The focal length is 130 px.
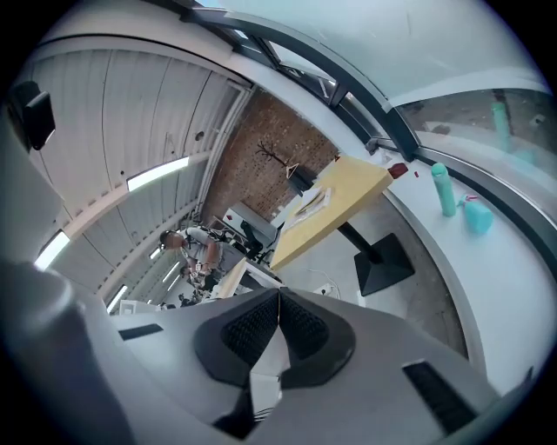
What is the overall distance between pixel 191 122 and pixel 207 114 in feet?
1.38

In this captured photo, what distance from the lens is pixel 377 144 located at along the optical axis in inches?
41.52

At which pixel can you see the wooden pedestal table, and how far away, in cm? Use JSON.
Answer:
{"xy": [335, 205], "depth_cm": 46.2}

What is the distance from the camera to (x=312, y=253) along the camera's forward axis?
1788 millimetres

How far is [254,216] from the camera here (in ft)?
12.29

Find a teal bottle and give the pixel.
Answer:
[445, 190]

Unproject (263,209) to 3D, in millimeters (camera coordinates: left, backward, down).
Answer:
(511, -3824, -394)

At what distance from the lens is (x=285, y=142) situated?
8.534ft

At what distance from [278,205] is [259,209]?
60.6cm

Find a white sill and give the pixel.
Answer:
[488,278]

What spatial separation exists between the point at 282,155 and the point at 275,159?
0.20 meters

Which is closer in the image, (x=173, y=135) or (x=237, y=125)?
(x=173, y=135)

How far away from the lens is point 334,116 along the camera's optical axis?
127.1 centimetres

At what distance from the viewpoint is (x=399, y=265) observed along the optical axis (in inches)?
26.65

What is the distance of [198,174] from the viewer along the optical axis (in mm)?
3354

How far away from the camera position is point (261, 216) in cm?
396.5

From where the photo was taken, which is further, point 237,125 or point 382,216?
point 237,125

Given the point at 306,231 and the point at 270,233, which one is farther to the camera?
the point at 270,233

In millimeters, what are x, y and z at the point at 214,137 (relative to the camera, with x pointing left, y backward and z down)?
(1698, -2810, -2204)

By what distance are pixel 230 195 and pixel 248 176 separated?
37.57 inches
